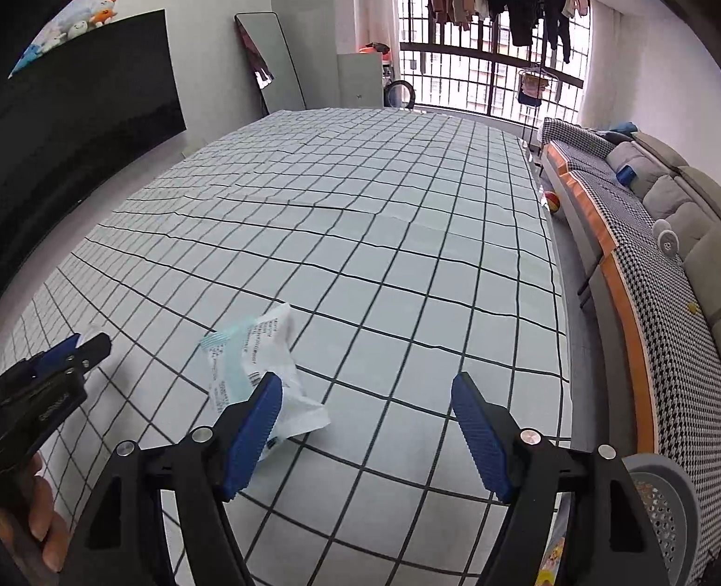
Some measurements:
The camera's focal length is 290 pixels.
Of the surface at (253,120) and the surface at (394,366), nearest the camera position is the surface at (394,366).
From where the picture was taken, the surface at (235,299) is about 0.237 m away.
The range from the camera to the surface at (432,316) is 0.213 m.
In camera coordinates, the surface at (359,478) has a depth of 0.137 m.
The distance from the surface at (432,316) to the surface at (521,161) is 0.455 m.
